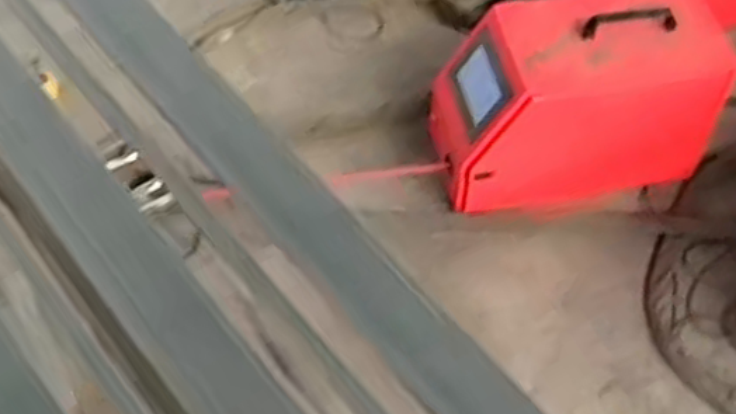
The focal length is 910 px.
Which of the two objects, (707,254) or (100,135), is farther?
(707,254)

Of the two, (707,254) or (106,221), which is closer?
(106,221)

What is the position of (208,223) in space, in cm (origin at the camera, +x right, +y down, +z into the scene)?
(-15.6, 1.7, 91.6)

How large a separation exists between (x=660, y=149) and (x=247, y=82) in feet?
3.079

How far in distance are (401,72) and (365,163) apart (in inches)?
10.27

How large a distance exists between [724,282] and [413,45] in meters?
0.910

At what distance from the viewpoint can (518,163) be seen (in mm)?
1848

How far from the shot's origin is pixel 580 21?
173.3 centimetres

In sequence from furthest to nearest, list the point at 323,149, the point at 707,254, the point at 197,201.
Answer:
the point at 323,149, the point at 707,254, the point at 197,201

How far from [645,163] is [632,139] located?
0.244ft

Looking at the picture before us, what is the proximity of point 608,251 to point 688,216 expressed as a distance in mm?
304

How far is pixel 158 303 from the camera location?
33.69 inches

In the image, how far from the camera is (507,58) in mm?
1777

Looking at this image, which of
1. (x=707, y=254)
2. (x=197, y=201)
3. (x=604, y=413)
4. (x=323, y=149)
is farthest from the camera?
(x=323, y=149)

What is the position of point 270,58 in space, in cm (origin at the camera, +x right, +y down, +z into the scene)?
(-22.5, -34.5, 217.4)

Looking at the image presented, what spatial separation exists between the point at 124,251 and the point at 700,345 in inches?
48.55

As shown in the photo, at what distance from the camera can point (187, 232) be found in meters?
0.906

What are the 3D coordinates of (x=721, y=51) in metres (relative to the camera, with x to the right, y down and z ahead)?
(0.713, -0.316, 1.805)

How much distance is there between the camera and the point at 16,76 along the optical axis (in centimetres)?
98.9

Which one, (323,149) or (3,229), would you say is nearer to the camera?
(3,229)

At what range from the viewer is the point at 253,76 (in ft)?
7.039

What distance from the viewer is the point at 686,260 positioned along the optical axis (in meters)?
1.845

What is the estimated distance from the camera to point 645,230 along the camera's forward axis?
1.897m
